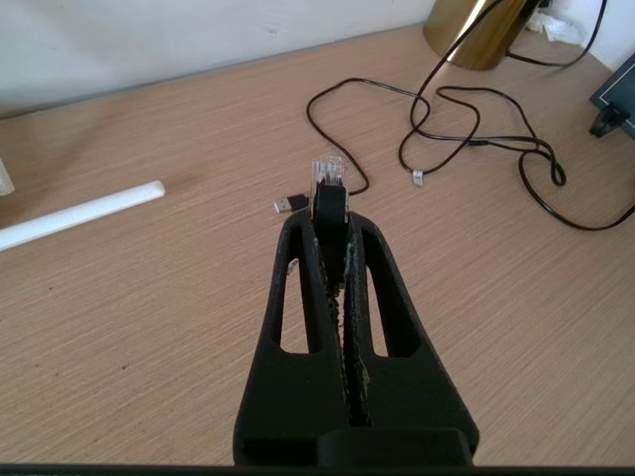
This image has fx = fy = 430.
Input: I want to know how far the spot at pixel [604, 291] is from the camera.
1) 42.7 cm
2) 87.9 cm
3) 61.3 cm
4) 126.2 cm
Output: 1) 42.7 cm
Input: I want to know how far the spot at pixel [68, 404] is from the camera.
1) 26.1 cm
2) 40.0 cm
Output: 1) 26.1 cm
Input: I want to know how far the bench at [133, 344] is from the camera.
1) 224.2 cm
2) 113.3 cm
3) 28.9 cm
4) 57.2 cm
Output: 3) 28.9 cm
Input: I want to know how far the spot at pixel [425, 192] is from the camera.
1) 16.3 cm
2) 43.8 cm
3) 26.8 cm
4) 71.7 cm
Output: 2) 43.8 cm
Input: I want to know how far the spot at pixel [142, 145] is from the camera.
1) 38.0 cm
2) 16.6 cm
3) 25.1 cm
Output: 1) 38.0 cm
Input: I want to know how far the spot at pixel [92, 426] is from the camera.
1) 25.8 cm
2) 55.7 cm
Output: 1) 25.8 cm
